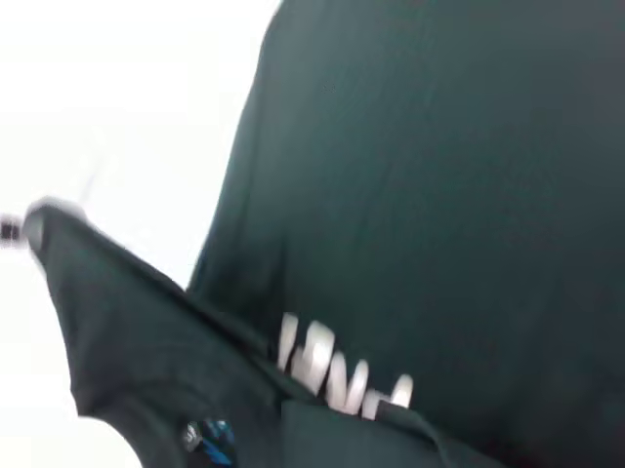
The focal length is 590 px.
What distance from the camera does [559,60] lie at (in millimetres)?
351

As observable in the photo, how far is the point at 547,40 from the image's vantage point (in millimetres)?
356

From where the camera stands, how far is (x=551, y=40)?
357 millimetres

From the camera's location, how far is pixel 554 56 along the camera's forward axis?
353mm

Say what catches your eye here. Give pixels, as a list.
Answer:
- small blue label (211, 441)
